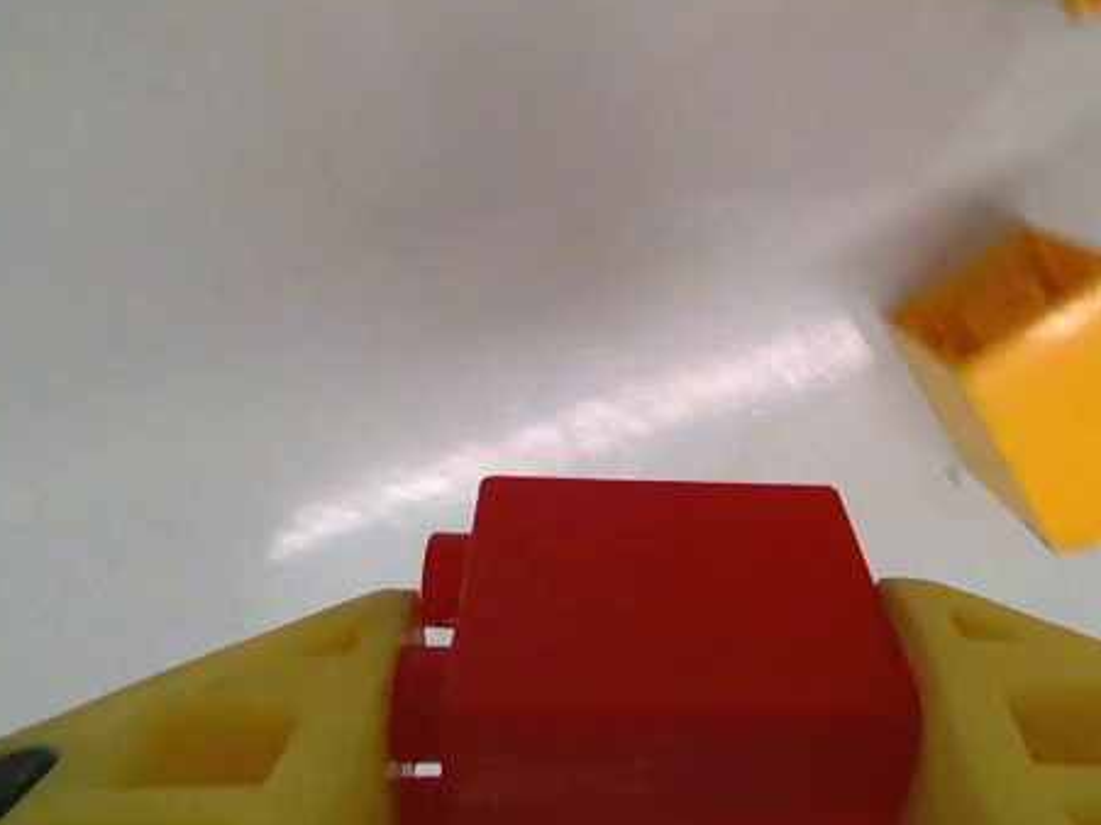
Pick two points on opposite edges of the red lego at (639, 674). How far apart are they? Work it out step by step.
Real size ≈ 4.1 cm
Endpoints: (399, 674), (911, 674)
Size in the image = 911 - 399 = 512 px
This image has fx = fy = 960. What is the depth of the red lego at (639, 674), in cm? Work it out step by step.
Distance from the camera = focal length * real size / size in the image = 960 * 4.1 / 512 = 7.7 cm
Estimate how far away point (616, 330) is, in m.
0.169
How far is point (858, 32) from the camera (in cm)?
16.2
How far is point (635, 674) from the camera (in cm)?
7.7
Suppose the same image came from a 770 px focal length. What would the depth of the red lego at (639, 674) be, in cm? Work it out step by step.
Distance from the camera = focal length * real size / size in the image = 770 * 4.1 / 512 = 6.2 cm
